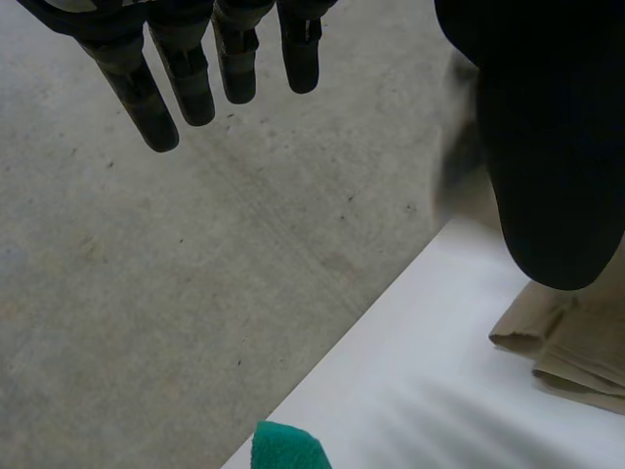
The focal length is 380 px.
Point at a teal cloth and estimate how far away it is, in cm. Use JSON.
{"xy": [283, 450], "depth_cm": 26.9}
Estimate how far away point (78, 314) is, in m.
0.604
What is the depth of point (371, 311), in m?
0.674
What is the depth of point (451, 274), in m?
0.539
